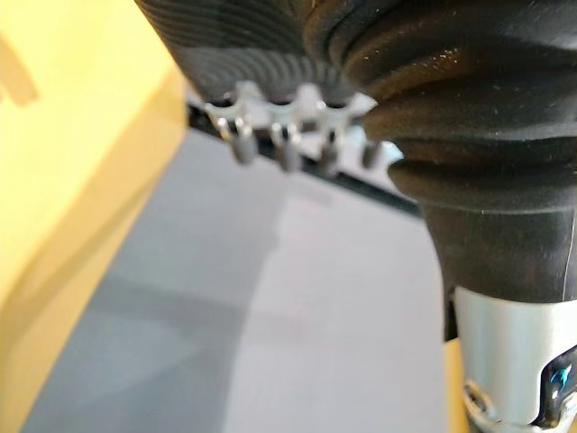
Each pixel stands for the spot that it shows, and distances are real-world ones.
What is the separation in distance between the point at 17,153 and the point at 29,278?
119 millimetres

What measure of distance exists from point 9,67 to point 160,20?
0.14 meters

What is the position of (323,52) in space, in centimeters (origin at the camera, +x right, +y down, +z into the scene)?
(0.7, -4.3, 6.9)

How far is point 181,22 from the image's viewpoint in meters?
0.07

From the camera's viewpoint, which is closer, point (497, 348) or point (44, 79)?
point (497, 348)

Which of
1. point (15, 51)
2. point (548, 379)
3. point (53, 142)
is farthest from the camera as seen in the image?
point (53, 142)

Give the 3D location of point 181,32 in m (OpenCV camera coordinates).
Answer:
(-0.031, -0.052, 0.074)

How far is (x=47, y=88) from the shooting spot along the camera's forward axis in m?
0.18

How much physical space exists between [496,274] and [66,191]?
0.31 meters

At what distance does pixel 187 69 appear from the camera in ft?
0.30

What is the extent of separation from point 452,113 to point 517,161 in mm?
14

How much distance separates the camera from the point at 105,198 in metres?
0.31

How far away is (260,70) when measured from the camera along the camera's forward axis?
0.09 metres

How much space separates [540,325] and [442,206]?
0.04 metres

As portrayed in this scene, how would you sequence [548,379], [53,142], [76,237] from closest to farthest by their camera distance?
[548,379] → [53,142] → [76,237]

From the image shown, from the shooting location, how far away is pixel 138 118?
0.32 m

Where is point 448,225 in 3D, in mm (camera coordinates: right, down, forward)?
(38, 0, 68)

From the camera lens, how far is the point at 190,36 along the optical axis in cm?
7.5

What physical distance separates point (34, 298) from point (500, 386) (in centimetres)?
34.8

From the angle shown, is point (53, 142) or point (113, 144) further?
point (113, 144)

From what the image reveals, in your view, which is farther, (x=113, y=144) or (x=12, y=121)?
(x=113, y=144)

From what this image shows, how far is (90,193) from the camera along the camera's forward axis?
27.9 centimetres

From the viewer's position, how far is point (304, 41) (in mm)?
71
